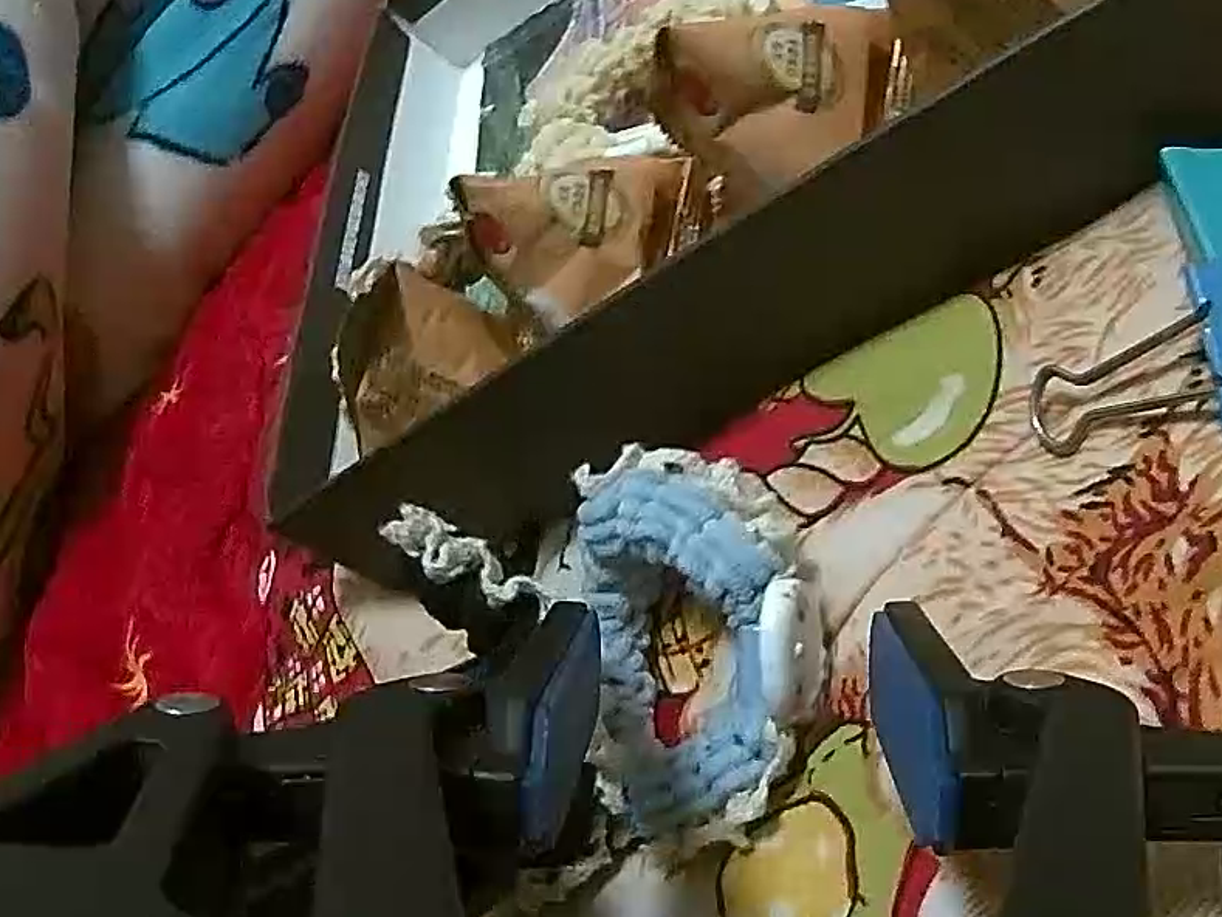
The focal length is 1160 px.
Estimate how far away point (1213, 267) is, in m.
0.159
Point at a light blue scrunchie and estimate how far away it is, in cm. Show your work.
Position in the image: (649, 524)
Opposite edges: (667, 471), (718, 821)
Size in the image = sqrt((718 - 667)**2 + (821 - 471)**2) = 354 px
Real size ~ 5.2 cm
Distance from the camera = focal length * real size / size in the image = 1160 * 5.2 / 354 = 17.0 cm
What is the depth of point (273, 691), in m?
0.274
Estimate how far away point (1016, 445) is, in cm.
17.8
